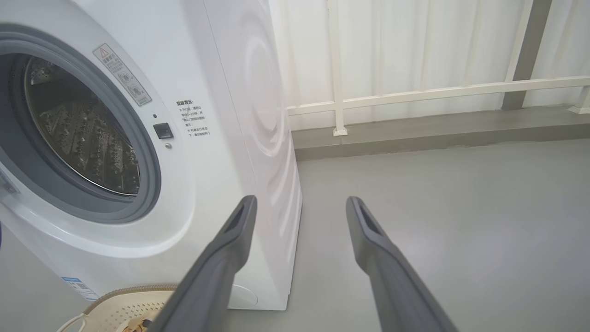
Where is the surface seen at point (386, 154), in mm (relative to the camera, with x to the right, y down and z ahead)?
(441, -142, 1094)

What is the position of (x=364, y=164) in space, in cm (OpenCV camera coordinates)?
(32.5, -9.1, 105.3)

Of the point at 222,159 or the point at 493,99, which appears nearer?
the point at 222,159

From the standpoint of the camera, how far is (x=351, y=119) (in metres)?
1.290

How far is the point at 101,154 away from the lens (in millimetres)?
635

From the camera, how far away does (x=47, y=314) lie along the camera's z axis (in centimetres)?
63.1

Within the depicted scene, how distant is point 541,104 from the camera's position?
43.44 inches

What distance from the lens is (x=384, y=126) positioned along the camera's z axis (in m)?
1.212

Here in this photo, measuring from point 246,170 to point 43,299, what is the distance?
2.957 feet

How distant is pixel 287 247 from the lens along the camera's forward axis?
1.901 ft

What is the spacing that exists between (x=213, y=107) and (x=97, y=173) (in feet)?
1.808

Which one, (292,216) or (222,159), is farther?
(292,216)

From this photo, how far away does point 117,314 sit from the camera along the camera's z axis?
50.7cm

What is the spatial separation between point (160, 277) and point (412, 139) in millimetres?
1100

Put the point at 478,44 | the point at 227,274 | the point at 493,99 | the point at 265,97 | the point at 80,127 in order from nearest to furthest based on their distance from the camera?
the point at 227,274, the point at 265,97, the point at 80,127, the point at 478,44, the point at 493,99

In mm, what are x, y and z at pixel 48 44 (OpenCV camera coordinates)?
(-313, -177, 268)

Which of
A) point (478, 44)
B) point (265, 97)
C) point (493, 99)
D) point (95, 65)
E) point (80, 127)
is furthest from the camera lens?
point (493, 99)

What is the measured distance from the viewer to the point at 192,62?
0.248 meters

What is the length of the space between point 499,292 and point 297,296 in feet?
1.516

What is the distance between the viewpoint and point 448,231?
65.7 centimetres

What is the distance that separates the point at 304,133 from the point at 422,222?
2.654 ft

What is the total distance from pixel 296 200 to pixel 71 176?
1.862ft

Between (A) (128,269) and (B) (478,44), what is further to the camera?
(B) (478,44)
